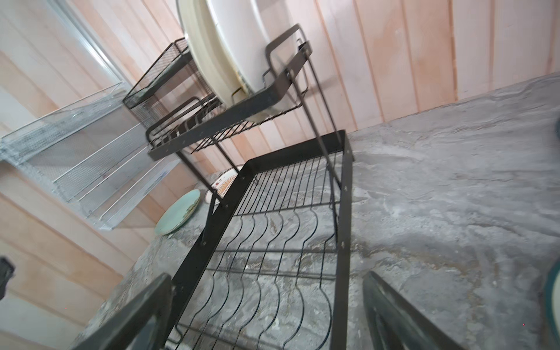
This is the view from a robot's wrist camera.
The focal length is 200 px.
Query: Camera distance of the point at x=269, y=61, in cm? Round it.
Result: Looks like 20cm.
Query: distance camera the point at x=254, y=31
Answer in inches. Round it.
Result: It's 8in away.
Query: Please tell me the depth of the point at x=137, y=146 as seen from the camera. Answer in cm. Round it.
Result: Its depth is about 65cm.
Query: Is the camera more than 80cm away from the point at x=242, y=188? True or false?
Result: False.
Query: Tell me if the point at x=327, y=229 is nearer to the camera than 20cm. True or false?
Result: False.
